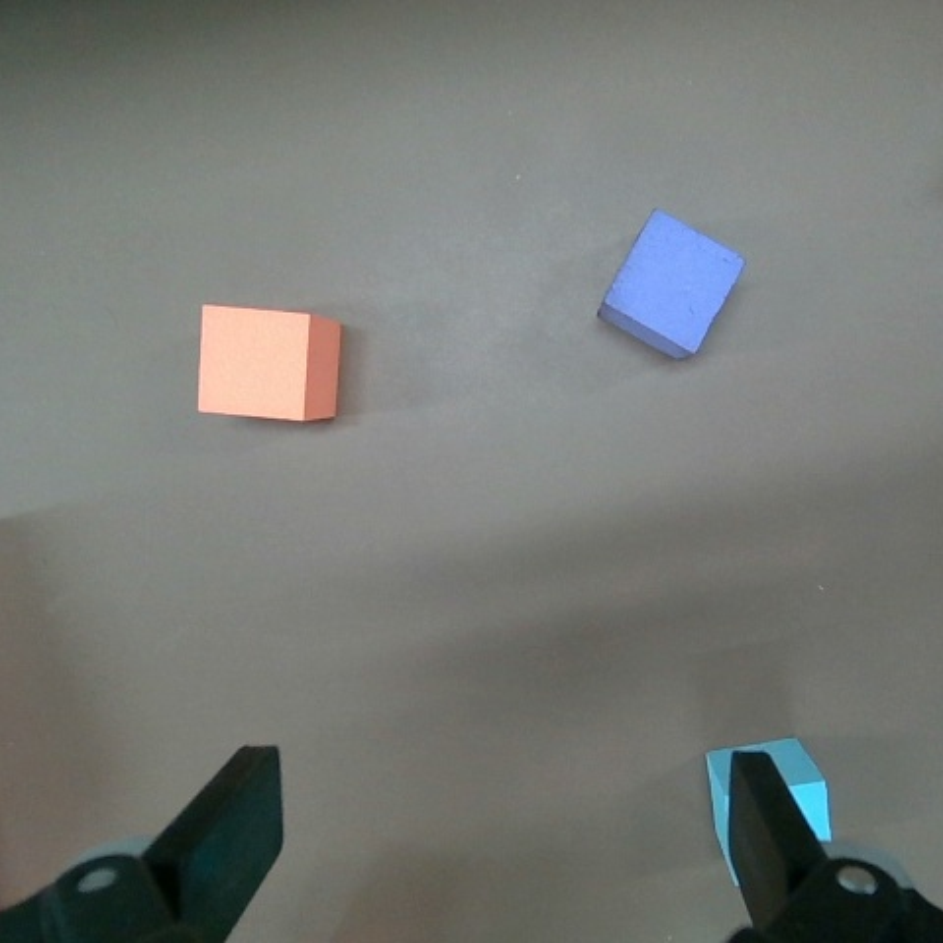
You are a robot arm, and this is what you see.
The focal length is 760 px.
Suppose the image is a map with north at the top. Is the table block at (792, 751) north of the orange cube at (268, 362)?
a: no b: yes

a

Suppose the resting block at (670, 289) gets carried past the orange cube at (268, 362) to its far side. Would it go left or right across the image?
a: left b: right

a

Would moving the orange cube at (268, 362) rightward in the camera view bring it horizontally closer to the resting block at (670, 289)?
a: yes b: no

a

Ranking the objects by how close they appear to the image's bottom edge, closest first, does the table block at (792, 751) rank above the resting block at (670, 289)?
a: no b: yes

b

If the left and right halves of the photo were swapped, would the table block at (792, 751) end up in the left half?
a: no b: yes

b

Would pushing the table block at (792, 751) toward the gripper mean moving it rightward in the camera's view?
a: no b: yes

a

